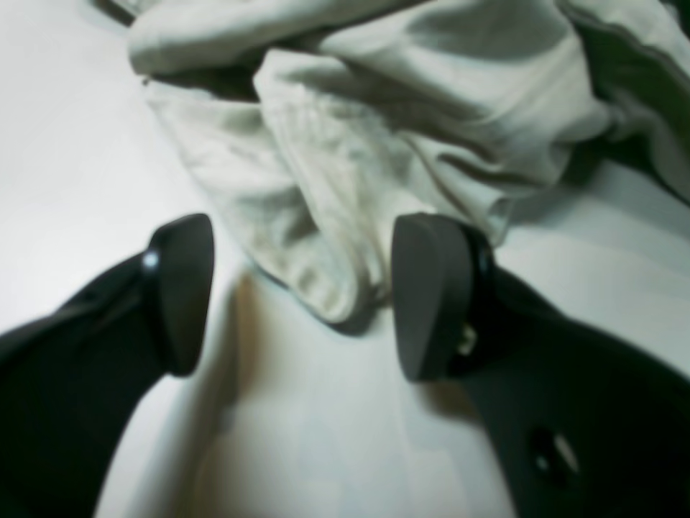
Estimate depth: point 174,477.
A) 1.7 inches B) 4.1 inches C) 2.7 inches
B) 4.1 inches
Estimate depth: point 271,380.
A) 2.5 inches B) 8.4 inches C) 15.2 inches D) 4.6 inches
D) 4.6 inches
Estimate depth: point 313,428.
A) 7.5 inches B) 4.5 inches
B) 4.5 inches
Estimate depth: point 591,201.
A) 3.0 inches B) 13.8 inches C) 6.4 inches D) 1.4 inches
C) 6.4 inches
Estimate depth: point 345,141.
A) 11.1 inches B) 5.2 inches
B) 5.2 inches
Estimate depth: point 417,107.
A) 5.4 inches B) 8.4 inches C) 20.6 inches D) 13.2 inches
A) 5.4 inches
